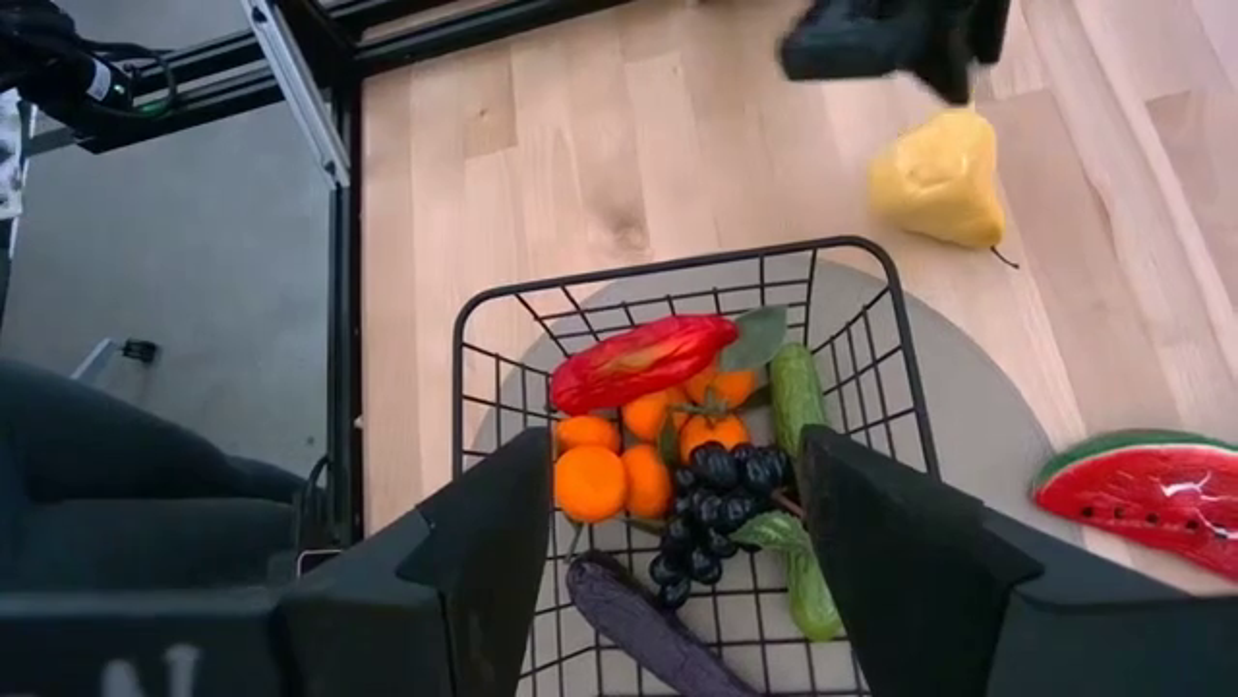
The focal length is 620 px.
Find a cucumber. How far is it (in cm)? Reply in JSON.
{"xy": [794, 395], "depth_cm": 37.2}
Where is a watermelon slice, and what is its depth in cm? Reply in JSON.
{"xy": [1146, 492], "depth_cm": 33.1}
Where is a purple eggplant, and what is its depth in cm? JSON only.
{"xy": [629, 605], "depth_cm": 36.8}
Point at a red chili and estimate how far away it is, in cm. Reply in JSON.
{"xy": [643, 363], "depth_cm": 35.5}
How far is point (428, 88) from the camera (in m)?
0.553
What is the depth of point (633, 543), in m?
0.409
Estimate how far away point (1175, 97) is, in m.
0.403
